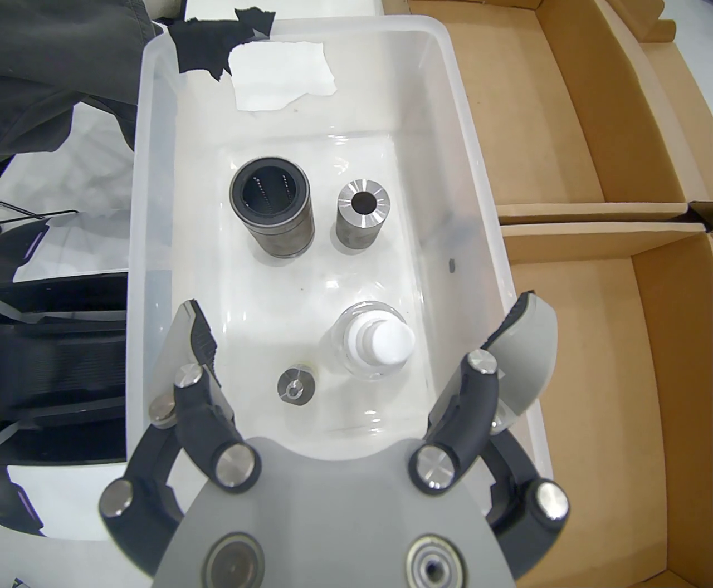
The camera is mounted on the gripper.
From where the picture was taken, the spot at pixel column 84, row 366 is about 46.2 centimeters away.
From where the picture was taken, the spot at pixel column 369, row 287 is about 23.3 centimeters away.
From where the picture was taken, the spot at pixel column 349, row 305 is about 23.0 centimeters away.
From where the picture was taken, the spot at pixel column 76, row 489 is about 37.1 centimeters away.
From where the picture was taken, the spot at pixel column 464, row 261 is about 16.7 centimeters away.
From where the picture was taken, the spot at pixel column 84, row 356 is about 46.4 centimeters away.
